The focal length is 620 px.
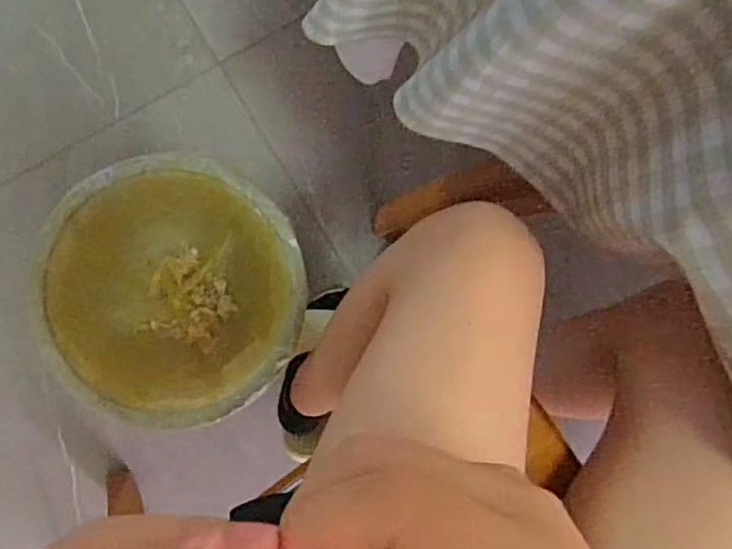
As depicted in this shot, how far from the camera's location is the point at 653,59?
33.0cm

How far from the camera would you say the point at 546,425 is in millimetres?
516

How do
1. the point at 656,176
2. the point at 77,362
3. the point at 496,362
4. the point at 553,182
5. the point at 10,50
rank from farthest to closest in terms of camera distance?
1. the point at 10,50
2. the point at 77,362
3. the point at 553,182
4. the point at 496,362
5. the point at 656,176

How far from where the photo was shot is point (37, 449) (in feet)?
2.616

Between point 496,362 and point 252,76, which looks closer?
point 496,362

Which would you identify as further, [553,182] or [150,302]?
[150,302]

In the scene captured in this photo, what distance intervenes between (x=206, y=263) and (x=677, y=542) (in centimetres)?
60.7

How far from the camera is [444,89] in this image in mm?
434

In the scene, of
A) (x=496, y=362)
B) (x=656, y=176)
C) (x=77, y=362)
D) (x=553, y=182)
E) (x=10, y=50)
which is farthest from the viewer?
(x=10, y=50)

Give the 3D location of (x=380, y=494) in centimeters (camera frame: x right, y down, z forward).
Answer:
(0.2, 5.1, 14.5)

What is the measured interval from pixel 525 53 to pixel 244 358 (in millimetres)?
400

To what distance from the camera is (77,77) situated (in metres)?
0.837

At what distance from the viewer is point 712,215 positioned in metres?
0.318

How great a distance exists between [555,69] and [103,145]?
0.691 meters

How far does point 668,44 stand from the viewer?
1.042 feet

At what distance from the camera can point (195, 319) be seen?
81.0 centimetres

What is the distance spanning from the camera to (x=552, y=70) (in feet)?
1.212

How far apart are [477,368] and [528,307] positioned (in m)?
0.061

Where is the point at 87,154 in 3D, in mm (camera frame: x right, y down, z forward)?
(-401, -171, 848)

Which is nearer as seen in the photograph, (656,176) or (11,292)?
(656,176)

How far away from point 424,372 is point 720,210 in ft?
0.632

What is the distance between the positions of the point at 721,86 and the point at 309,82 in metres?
0.679

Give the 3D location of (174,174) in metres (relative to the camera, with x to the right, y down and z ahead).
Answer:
(-0.188, -0.097, 0.587)
